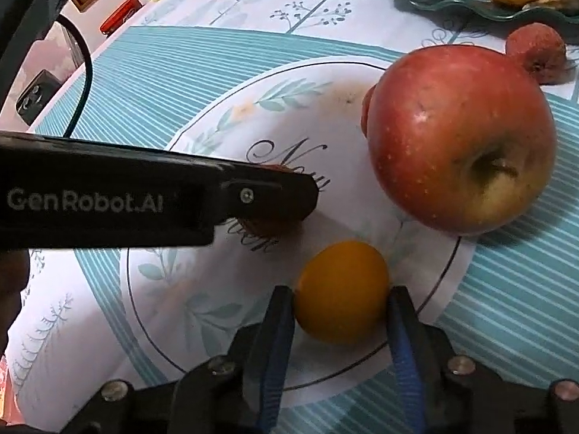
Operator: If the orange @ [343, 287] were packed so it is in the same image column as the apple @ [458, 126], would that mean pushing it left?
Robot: no
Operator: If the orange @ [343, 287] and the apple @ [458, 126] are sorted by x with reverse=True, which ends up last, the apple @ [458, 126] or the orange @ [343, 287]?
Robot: the orange
